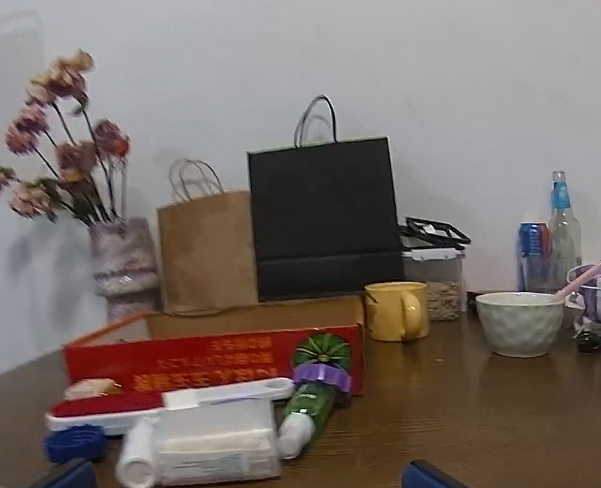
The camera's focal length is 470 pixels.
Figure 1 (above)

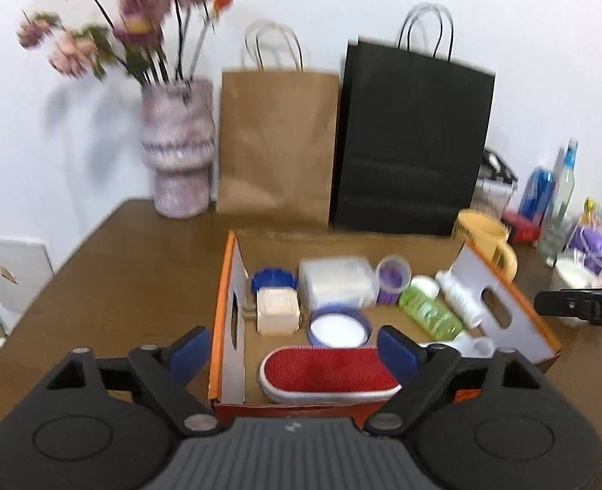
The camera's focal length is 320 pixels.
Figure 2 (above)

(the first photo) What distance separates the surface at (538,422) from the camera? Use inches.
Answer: 12.9
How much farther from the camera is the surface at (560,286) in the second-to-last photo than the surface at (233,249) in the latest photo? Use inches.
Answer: 15.7
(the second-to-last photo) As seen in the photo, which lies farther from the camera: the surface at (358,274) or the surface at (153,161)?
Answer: surface at (153,161)
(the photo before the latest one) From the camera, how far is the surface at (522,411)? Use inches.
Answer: 14.0
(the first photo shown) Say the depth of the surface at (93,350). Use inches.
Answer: 18.1
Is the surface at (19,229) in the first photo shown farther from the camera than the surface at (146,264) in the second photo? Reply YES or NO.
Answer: YES
